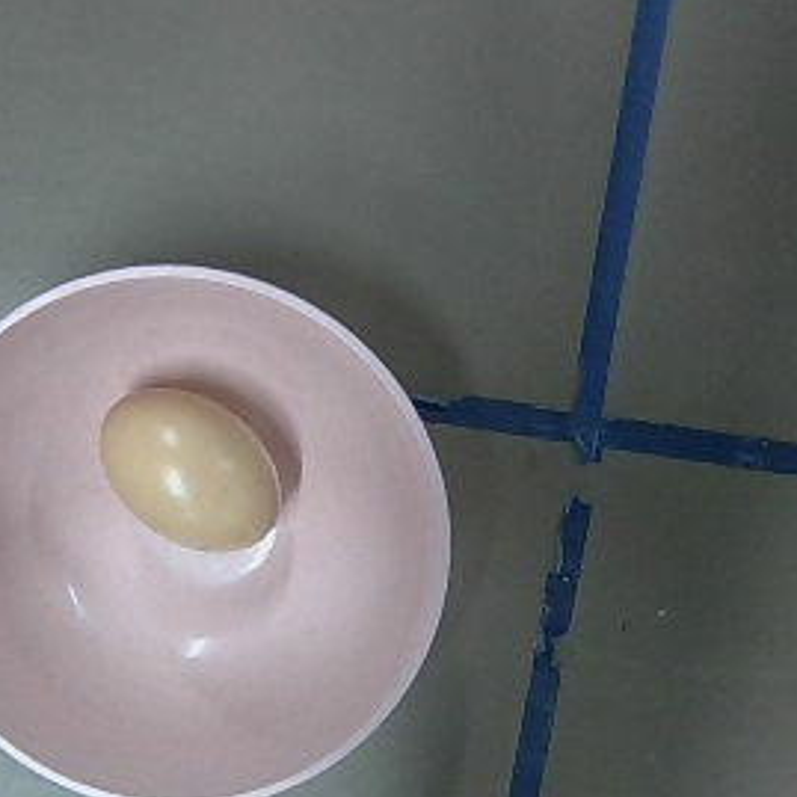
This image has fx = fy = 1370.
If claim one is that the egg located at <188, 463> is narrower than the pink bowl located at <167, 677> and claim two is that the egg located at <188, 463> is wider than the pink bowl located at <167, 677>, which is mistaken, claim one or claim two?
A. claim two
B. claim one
A
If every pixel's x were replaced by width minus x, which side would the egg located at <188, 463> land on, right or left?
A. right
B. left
A
